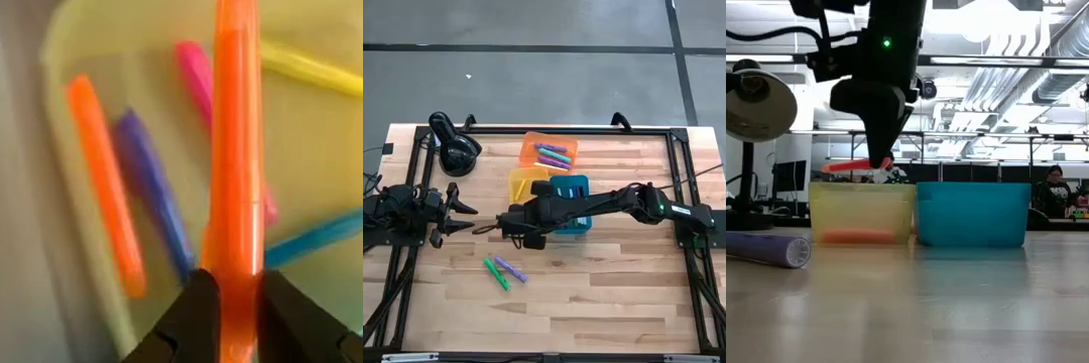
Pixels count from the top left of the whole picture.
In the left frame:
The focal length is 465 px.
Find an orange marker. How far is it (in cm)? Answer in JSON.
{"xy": [238, 168], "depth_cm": 9.7}
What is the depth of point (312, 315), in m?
0.08
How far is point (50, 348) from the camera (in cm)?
18.7
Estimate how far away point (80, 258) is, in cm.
18.8
